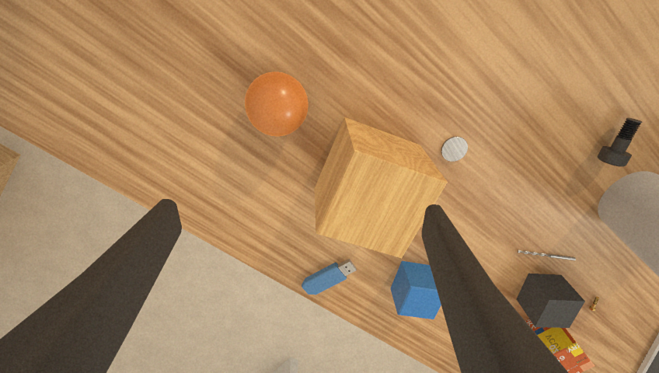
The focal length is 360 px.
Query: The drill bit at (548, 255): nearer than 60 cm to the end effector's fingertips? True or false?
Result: True.
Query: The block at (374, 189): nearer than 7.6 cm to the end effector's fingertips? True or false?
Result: False.
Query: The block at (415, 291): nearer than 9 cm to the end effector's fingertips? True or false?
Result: False.
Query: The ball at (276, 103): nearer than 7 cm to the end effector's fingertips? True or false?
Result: False.
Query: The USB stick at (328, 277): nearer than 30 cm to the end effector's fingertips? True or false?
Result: True.
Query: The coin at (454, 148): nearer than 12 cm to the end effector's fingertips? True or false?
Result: False.
